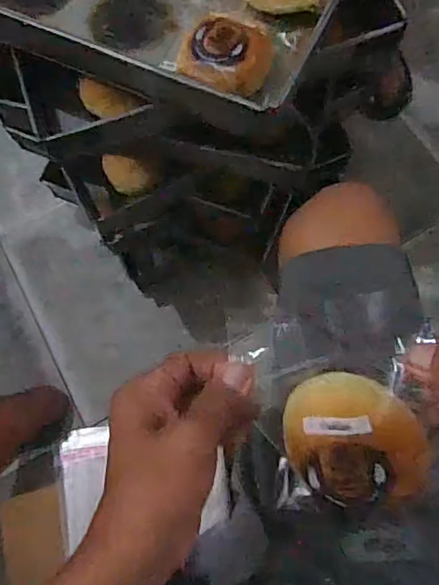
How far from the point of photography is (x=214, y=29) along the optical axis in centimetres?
49.8

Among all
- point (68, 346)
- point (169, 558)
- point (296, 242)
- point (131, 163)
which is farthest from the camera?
point (68, 346)

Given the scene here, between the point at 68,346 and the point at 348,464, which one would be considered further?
the point at 68,346

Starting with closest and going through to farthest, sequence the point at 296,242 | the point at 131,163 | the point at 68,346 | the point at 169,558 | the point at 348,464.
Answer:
the point at 169,558 < the point at 348,464 < the point at 296,242 < the point at 131,163 < the point at 68,346

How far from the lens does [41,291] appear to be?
0.987 meters

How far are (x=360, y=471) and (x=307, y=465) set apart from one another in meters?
0.033

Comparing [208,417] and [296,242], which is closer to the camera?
[208,417]

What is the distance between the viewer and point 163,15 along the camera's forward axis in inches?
21.96

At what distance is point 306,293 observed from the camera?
17.58 inches

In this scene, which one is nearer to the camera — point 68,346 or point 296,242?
point 296,242

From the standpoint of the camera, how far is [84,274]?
0.977m

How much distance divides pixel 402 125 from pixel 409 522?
834 millimetres

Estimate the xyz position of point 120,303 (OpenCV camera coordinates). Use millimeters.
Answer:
(-180, 18, 974)

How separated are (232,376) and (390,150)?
82.4 centimetres

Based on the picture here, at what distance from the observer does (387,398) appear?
343 mm

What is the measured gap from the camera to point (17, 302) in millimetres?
985

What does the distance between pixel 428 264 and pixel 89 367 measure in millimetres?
656

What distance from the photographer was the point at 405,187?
1.027 meters

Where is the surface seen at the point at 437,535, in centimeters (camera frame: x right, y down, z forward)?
(14.9, 16.6, 38.0)

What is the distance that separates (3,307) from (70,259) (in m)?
0.149

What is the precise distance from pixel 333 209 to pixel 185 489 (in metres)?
0.269

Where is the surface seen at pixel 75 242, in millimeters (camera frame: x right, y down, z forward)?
(-267, -96, 991)

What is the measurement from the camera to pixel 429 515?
386mm
